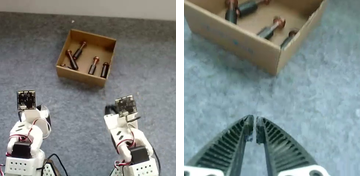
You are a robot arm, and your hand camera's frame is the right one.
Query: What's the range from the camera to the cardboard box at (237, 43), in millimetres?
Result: 207 millimetres
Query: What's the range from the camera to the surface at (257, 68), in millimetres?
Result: 222 millimetres
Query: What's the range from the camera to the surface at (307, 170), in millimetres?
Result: 74 millimetres
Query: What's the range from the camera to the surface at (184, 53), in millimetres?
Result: 226 millimetres
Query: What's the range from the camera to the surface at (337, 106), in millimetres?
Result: 200 millimetres
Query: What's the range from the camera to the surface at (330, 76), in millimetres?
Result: 222 millimetres
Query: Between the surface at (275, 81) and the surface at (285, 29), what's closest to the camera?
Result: The surface at (275, 81)
